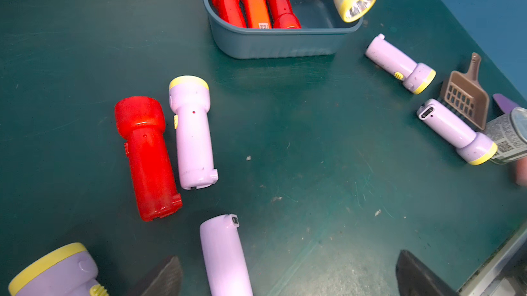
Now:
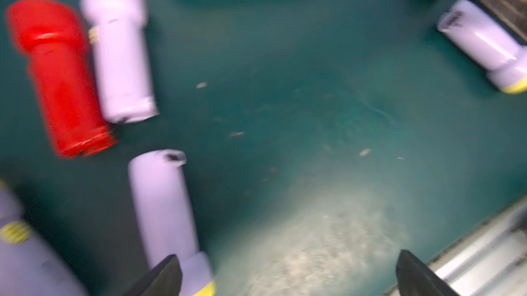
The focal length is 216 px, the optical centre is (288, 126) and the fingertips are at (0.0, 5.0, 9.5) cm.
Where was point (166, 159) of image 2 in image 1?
[230, 223]
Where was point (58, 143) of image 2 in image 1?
[142, 211]
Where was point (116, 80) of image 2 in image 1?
[194, 157]
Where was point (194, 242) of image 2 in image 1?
out of view
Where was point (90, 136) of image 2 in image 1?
[168, 203]
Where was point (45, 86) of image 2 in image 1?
[139, 163]
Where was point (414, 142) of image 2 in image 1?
[412, 204]
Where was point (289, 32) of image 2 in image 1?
[313, 117]
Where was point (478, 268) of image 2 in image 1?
out of view
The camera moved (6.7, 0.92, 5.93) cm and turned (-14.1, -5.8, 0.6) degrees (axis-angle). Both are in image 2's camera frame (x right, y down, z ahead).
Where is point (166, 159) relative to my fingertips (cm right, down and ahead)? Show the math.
Same point in image 1: (230, 223)
Lens distortion: small
Corrected for the turn = (230, 223) rotated by (14.1, 5.8, -0.6) degrees = (257, 164)
Shift in x = 257 - 166 = 91 px
Pixels from centre = 257 - 288 = -31 px
Depth = (focal length × move right - pixels from centre × move ahead) / shift = (216 × 6.7 - (-31) × 5.93) / 91 = (1447.2 - (-183.83)) / 91 = 1631.03 / 91 = 17.9 cm
Right of the camera = (x - centre x) × depth / focal length = (166 - 288) × 17.9 / 216 = -10.1 cm
Down from the camera = (y - centre y) × depth / focal length = (159 - 126) × 17.9 / 216 = 2.7 cm
Offset = (right, down, depth) - fingertips = (-10.1, 2.7, 17.9) - (0.0, 5.0, 9.5) = (-10.1, -2.3, 8.4) cm
Between the fingers? no
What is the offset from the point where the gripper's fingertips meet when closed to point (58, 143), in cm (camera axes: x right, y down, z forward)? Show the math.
Same point in image 1: (142, 211)
Lens distortion: small
Corrected for the turn = (142, 211) rotated by (14.1, 5.8, -0.6) degrees = (180, 152)
Shift in x = 180 - 58 = 122 px
Pixels from centre = 180 - 288 = -108 px
Depth = (focal length × move right - pixels from centre × move ahead) / shift = (216 × 6.7 - (-108) × 5.93) / 122 = (1447.2 - (-640.44)) / 122 = 2087.64 / 122 = 17.1 cm
Right of the camera = (x - centre x) × depth / focal length = (58 - 288) × 17.1 / 216 = -18.2 cm
Down from the camera = (y - centre y) × depth / focal length = (143 - 126) × 17.1 / 216 = 1.3 cm
Offset = (right, down, depth) - fingertips = (-18.2, 1.3, 17.1) - (0.0, 5.0, 9.5) = (-18.2, -3.7, 7.6) cm
Between the fingers? no
